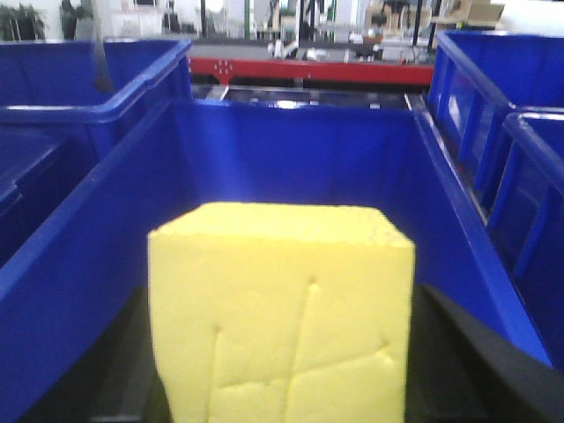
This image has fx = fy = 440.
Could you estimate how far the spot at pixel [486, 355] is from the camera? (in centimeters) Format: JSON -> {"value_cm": 7.7}
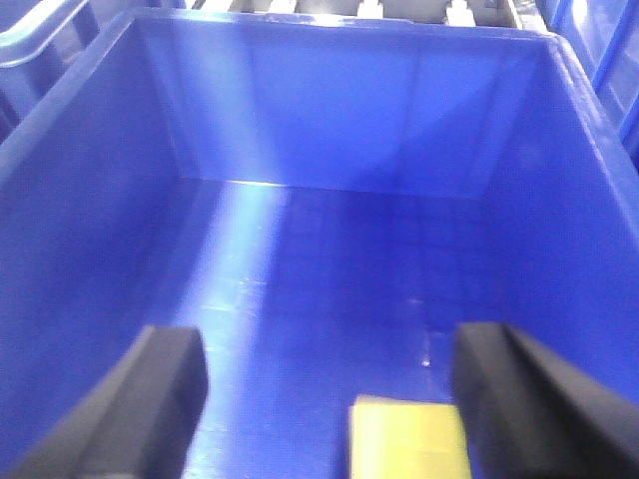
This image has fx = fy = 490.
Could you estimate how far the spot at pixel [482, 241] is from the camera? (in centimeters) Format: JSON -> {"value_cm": 45.8}
